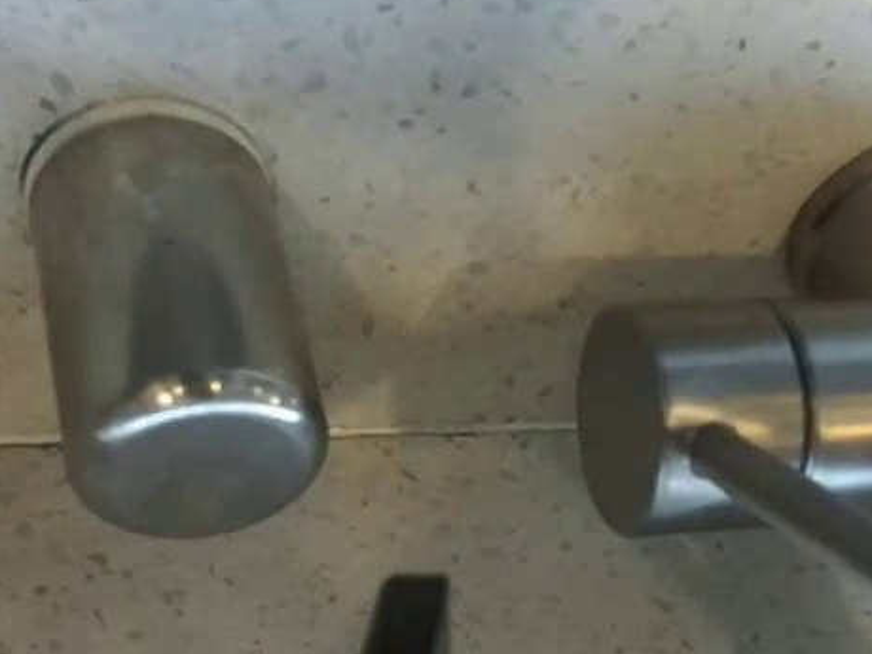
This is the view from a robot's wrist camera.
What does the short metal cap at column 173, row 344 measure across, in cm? 4.1 centimeters
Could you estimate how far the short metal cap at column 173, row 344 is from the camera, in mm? 220 millimeters
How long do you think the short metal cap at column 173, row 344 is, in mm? 79 millimeters
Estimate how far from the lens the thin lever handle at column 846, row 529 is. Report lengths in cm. 20.7 centimeters
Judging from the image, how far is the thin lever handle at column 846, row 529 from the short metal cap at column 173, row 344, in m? 0.108 meters
